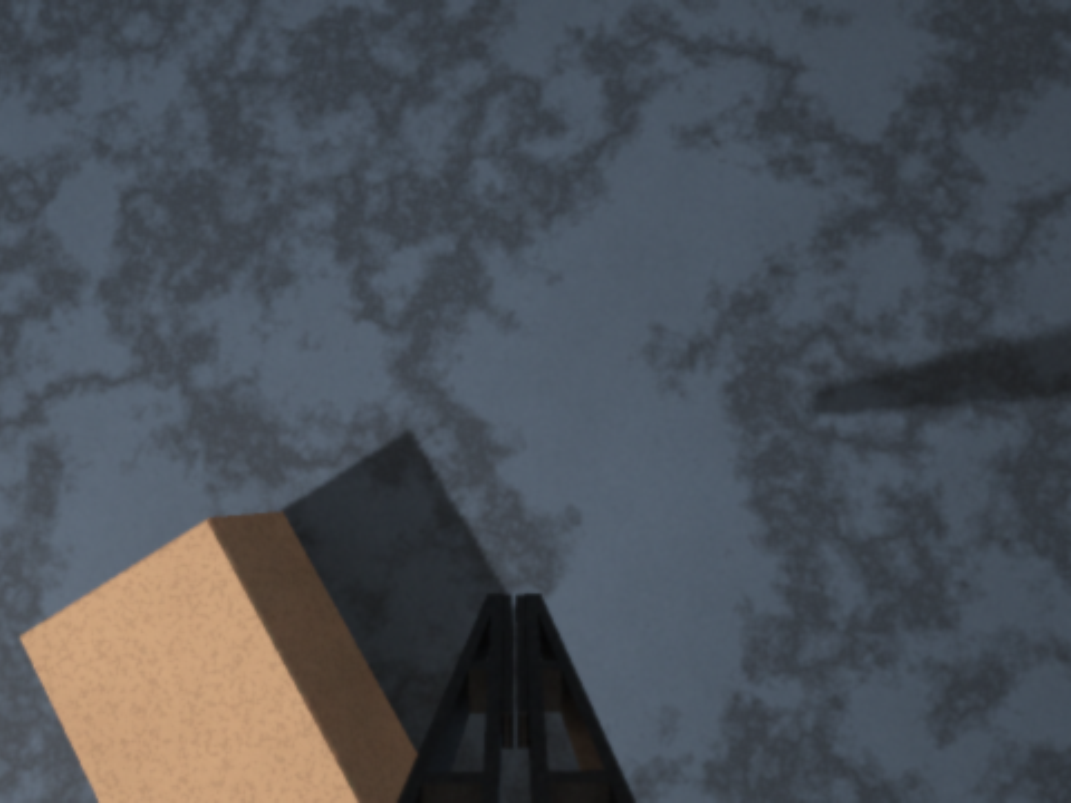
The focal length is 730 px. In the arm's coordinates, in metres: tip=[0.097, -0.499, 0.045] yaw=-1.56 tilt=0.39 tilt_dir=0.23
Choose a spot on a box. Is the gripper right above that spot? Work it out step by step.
Box: at (219, 679)
Where the gripper would land: (538, 561)
Error right in the picture ≈ -0.081 m
Error up in the picture ≈ -0.025 m
Picture right, in the arm's axes = (cos(yaw), sin(yaw)) = (cos(-1.56), sin(-1.56)) = (0.011, -1.000)
Picture up, in the arm's axes = (-sin(yaw), cos(yaw)) = (1.000, 0.011)
Move = error right · picture right + error up · picture up = -0.081 · (0.011, -1.000) + (-0.025) · (1.000, 0.011) = (-0.026, 0.081) m
Target = tip + move = (0.097, -0.499) + (-0.026, 0.081) = (0.071, -0.418) m
Length of the move = √((-0.026)² + 0.081²) = 0.085 m
Lined up (within 0.02 m)? 0.085 ≥ 0.02, so no
